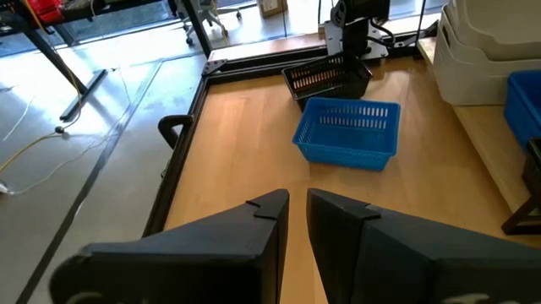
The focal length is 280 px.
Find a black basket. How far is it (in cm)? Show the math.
Position in the image: (335, 76)
Opposite edges: (290, 92), (368, 69)
Size in the image = sqrt((368 - 290)^2 + (92 - 69)^2) = 81 px
Real size: about 16.9 cm
Depth = focal length * real size / size in the image = 280 * 16.9 / 81 = 58.4 cm
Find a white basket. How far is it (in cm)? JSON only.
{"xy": [496, 24], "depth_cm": 40.5}
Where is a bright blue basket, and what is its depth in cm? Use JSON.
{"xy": [347, 134], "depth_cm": 51.4}
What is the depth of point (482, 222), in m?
0.360
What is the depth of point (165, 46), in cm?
336.9
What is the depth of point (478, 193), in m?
0.386
